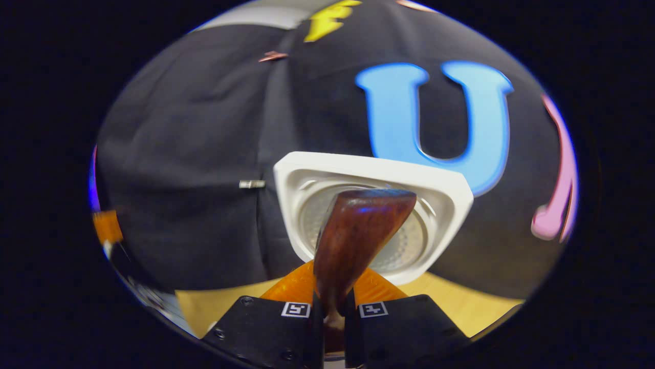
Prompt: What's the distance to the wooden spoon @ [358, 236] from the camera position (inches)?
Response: 2.5 in

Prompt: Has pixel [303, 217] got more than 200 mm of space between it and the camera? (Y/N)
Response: Y

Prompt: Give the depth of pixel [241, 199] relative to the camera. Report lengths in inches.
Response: 24.5 in

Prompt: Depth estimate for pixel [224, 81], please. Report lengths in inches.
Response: 18.5 in

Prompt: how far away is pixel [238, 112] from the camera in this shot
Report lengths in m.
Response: 0.587 m

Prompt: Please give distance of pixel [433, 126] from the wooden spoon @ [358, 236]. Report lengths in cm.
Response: 31.4 cm

